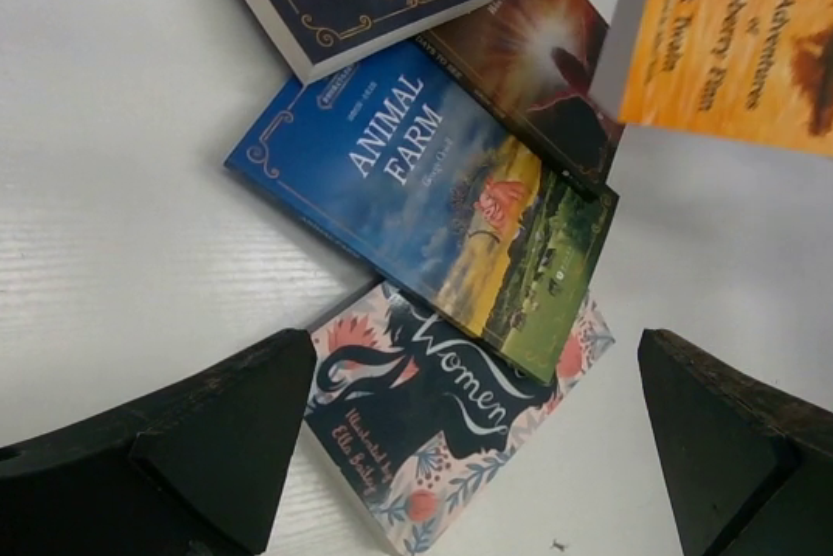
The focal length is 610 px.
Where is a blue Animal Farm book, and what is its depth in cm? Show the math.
Location: (380, 152)
Edges: (288, 82), (584, 293)
Span in the image = √((584 - 288)² + (293 - 82)²) = 364 px
Actual span ≈ 20.5 cm
Distance = focal length · actual span / span in the image = 610 · 20.5 / 364 = 34.4 cm
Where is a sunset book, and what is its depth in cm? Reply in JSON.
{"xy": [784, 24], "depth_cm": 26.5}
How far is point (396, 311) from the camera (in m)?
0.316
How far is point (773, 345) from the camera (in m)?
0.602
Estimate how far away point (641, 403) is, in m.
0.466
